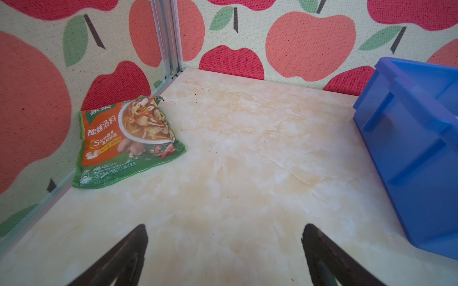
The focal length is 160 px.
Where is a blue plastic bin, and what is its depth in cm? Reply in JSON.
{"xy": [406, 104], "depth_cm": 17.0}
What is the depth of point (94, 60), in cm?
24.9
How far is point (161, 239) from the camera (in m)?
0.150
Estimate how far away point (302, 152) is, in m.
0.238
